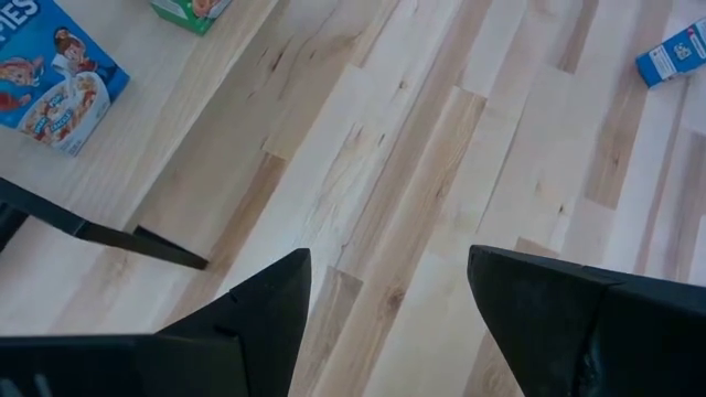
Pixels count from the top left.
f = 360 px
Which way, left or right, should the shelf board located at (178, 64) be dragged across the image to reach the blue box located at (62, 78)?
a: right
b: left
b: left
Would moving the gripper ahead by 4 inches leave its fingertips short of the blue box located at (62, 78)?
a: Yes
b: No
a: Yes
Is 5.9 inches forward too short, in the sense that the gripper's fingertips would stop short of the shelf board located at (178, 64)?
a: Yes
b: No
a: Yes
